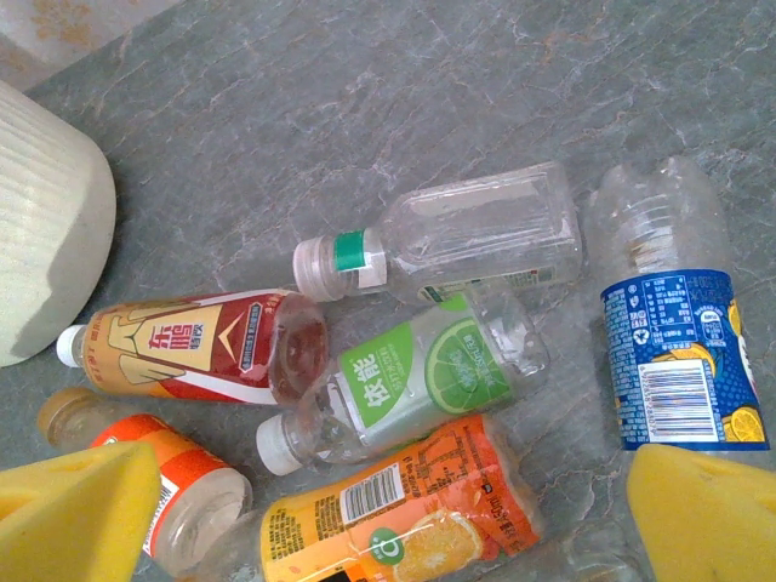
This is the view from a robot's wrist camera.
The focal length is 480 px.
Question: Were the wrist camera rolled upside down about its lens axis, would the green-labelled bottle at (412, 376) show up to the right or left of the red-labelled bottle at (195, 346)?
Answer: left

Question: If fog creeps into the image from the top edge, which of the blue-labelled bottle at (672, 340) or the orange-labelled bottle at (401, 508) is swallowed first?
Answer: the blue-labelled bottle

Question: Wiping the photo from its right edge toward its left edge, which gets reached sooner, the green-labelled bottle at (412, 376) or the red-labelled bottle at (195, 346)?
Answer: the green-labelled bottle

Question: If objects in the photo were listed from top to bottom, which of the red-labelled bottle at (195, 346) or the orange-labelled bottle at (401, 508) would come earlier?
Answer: the red-labelled bottle

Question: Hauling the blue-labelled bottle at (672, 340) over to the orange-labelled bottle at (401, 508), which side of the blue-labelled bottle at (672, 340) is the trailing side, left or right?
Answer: right

